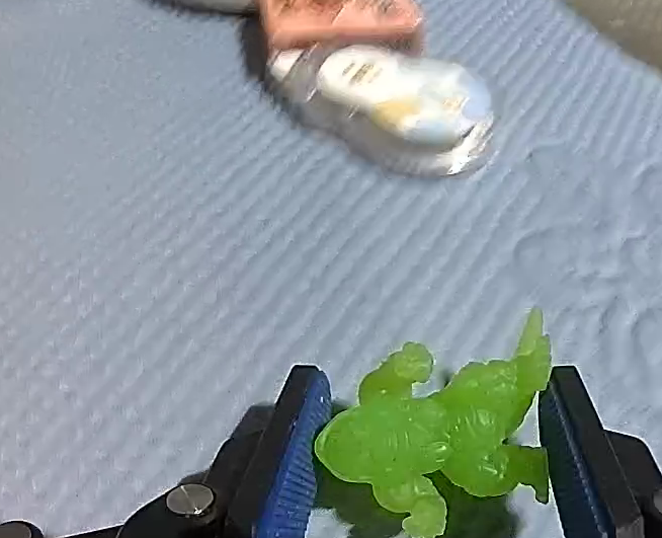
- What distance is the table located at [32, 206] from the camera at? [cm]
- Approximately 18.0 cm.
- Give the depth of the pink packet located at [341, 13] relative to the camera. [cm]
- Estimated at 20.6 cm.
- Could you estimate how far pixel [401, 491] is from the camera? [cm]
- 10.4 cm from the camera.
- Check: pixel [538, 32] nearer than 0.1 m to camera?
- no
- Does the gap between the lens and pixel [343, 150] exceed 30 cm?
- no
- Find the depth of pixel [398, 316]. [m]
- I'd estimate 0.154 m.
